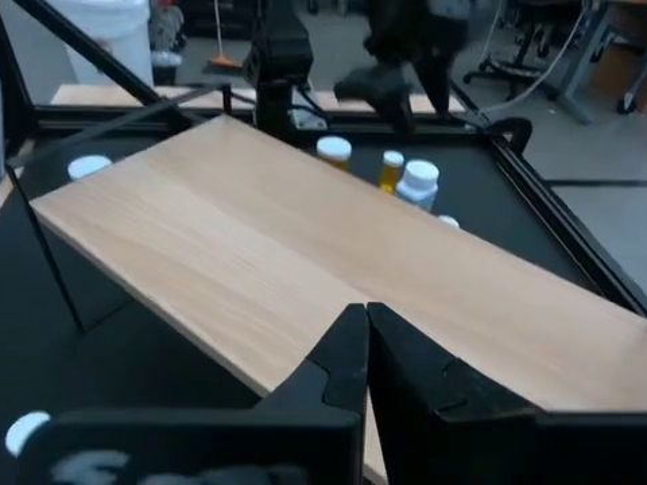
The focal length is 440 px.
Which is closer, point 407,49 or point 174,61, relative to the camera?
point 407,49

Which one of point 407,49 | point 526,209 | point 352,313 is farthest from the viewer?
point 526,209

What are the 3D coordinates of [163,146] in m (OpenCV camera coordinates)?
(-0.138, -0.083, 0.377)

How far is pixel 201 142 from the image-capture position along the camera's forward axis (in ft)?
1.278

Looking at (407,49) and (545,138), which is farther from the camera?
(545,138)

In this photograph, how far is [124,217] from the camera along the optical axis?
1.003 feet

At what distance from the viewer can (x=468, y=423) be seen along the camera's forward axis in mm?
48

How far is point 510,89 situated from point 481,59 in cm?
45.2

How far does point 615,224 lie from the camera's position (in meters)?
2.081

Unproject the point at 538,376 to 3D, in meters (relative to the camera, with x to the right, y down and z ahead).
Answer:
(0.122, 0.076, 0.247)

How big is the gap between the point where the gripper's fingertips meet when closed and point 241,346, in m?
0.147

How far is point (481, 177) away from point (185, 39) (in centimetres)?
295.4

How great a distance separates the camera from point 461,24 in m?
0.384

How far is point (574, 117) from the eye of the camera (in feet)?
9.499

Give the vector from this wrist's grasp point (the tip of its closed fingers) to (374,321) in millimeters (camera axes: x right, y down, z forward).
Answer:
(1, -2, -16)

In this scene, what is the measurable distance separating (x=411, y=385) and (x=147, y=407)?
350 mm

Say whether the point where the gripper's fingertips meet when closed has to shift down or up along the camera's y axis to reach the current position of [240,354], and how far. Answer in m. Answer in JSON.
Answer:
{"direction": "down", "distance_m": 0.042}

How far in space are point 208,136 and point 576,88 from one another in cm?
361.8

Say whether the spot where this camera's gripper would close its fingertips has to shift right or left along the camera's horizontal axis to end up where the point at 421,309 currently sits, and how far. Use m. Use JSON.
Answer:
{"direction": "right", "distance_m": 0.051}

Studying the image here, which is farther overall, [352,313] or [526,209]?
[526,209]

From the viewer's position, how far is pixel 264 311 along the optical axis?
0.852 feet

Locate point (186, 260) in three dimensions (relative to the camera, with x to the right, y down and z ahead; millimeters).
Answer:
(-88, 12, 282)

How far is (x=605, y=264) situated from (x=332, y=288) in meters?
0.420

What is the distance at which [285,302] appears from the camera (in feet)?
0.875

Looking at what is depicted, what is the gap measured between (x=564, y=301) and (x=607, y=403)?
0.073m

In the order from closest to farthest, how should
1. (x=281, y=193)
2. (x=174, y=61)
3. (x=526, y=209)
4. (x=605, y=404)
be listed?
(x=605, y=404), (x=281, y=193), (x=526, y=209), (x=174, y=61)

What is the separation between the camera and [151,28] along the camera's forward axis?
248.0 centimetres
